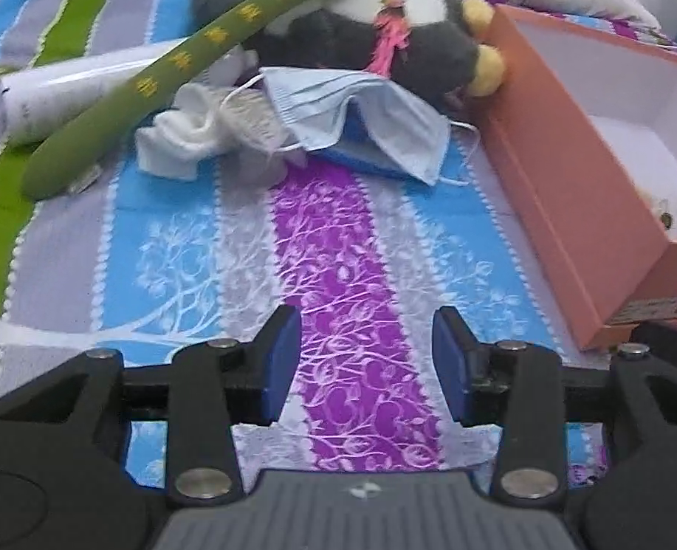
Find out if the spot at pixel x=139, y=299 is farther than 17 inches from the camera
True or false?
False.

At what distance from the camera does the spot at pixel x=418, y=370 appear (inches)? No need to be exact. Use a full sentence.
The camera sees the spot at pixel x=418, y=370 at a depth of 14 inches.

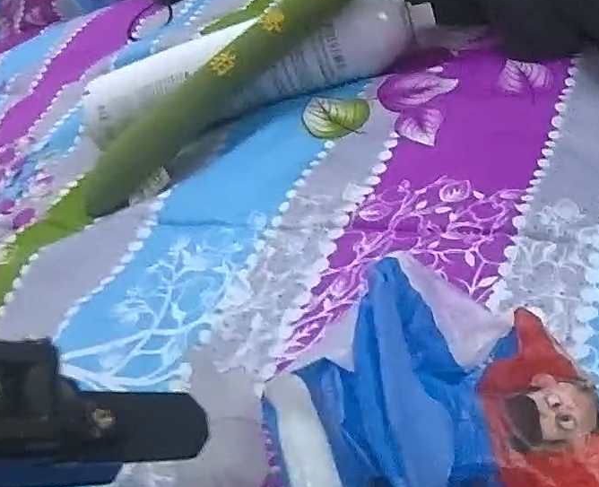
Find out if the spot at pixel x=128, y=327 is farther than 5.3 inches from the camera
True or false?
True.

At what distance from the camera does the spot at pixel x=312, y=425 appear (inches)? No need to be exact. Use a full sentence.
The camera sees the spot at pixel x=312, y=425 at a depth of 6 inches.

